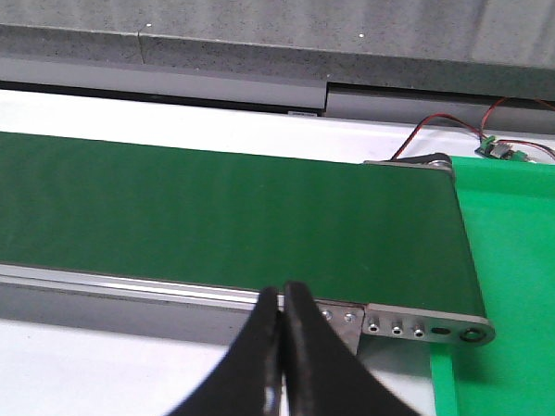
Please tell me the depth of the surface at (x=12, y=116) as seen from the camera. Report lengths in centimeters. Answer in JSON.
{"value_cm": 53.8}

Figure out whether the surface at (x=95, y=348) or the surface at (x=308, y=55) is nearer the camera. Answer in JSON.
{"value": "surface at (x=95, y=348)"}

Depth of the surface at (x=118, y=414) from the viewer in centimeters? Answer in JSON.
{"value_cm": 30.4}

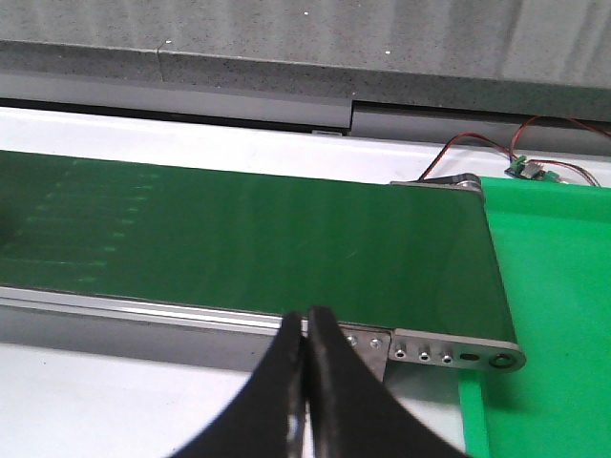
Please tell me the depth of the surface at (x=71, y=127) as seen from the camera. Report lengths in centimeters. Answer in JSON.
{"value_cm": 55.0}

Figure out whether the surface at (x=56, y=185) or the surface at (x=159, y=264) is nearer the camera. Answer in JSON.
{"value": "surface at (x=159, y=264)"}

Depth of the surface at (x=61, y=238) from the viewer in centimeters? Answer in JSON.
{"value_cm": 33.5}

